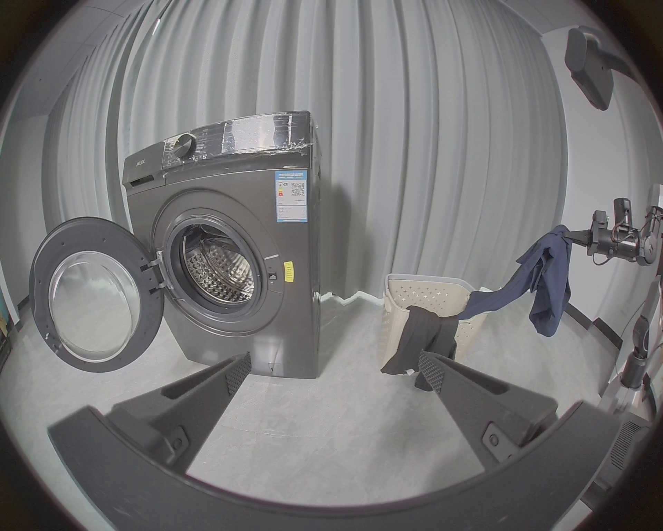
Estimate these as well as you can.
Determine whether the surface at (308, 321) is located at a distance greater than 210 millimeters from the camera.

yep

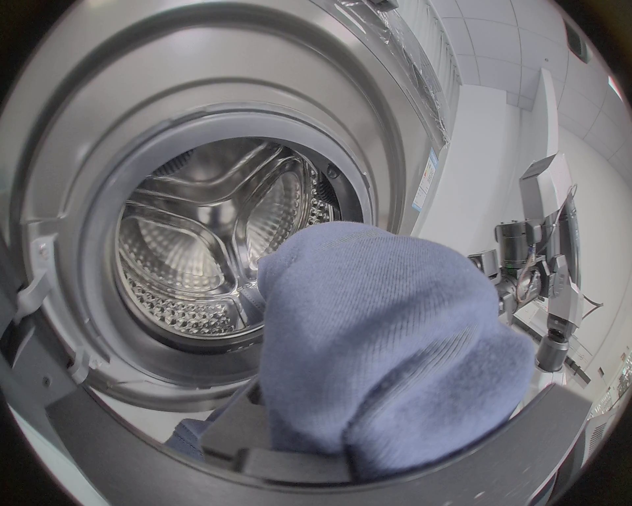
Determine whether the surface at (189, 282) is located at a distance greater than 200 millimeters from the camera.

yep

